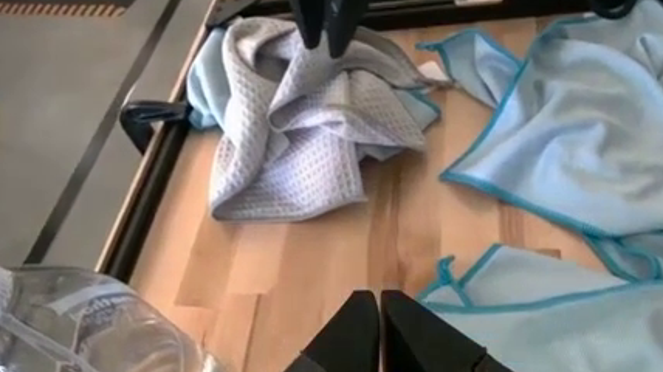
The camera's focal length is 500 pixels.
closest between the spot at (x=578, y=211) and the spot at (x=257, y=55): the spot at (x=578, y=211)
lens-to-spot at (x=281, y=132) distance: 0.442 m
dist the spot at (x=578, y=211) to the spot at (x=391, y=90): 0.188 m
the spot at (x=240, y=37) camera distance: 0.499 m
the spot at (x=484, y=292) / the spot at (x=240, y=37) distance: 0.328 m
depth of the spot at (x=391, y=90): 0.459 m
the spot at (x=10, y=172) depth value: 2.009 m
